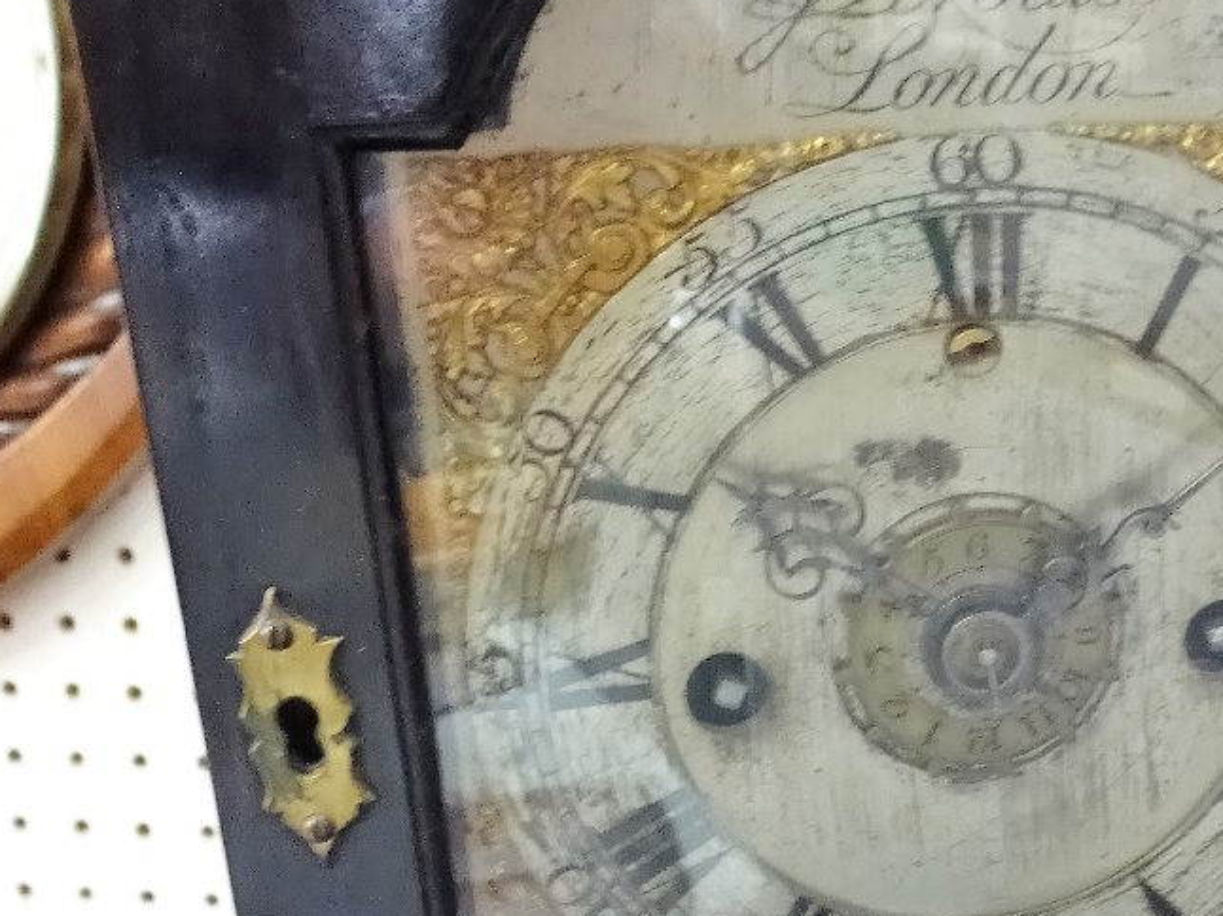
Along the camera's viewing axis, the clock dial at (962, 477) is 16.2in out.
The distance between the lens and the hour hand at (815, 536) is 16.2in.
